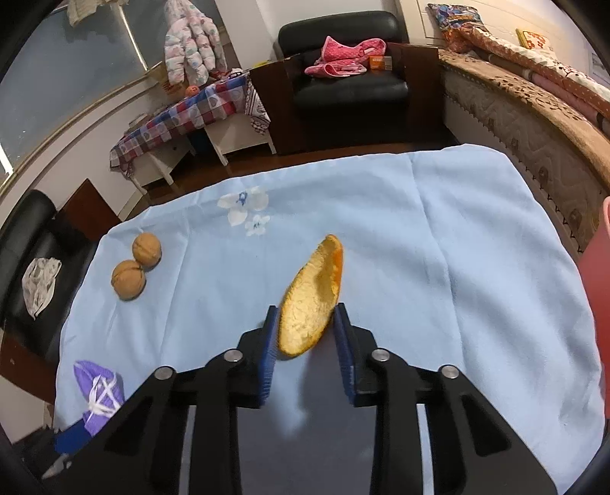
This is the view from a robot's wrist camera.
Could you tell me the width of the orange peel at (311, 301), in mm? Number only.
=> 29
Estimate the camera's range to the checkered side table at (183, 118). [mm] Number only.
=> 1087
What's farther from the viewpoint: the black armchair at (347, 76) or the orange peel at (311, 301)?
=> black armchair
